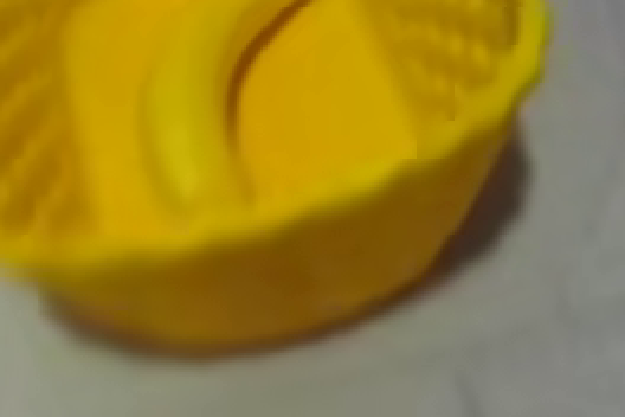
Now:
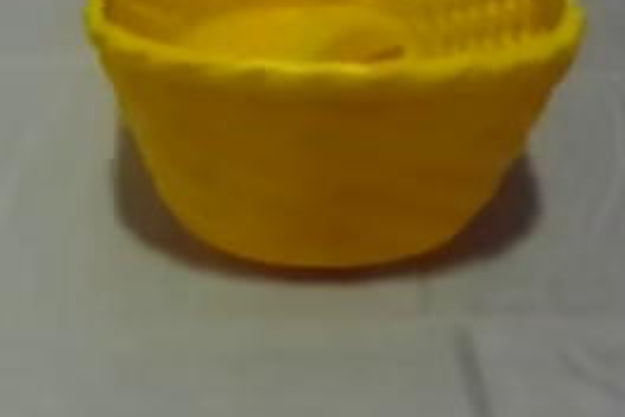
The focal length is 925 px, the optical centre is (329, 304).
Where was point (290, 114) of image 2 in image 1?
[195, 267]
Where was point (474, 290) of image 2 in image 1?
[467, 314]
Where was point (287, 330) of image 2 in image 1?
out of view
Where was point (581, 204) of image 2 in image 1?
[577, 154]
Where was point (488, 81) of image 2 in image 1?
[437, 162]
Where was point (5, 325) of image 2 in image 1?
out of view
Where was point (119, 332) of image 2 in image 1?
out of view
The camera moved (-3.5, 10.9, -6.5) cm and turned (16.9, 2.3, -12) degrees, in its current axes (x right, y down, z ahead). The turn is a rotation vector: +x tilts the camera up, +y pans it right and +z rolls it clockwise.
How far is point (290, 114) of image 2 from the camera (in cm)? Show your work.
Same point in image 1: (195, 267)
Lens distortion: small
Corrected for the turn = (195, 267) rotated by (-16.9, -2.3, 12) degrees = (134, 511)
Disparity in y = 511 - 114 = 397 px
Pixels from centre = 511 - 304 = 207 px
Depth = (focal length * move down - pixels from centre * move ahead) / disparity = (925 * 10.9 - 207 * (-6.5)) / 397 = (10082.5 - (-1345.5)) / 397 = 11428 / 397 = 28.8 cm
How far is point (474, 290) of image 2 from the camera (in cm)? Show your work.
Same point in image 1: (467, 314)
Lens distortion: small
Corrected for the turn = (467, 314) rotated by (-16.9, -2.3, 12) degrees = (401, 620)
Disparity in y = 620 - 290 = 330 px
Pixels from centre = 620 - 304 = 316 px
Depth = (focal length * move down - pixels from centre * move ahead) / disparity = (925 * 10.9 - 316 * (-6.5)) / 330 = (10082.5 - (-2054)) / 330 = 12136.5 / 330 = 36.8 cm
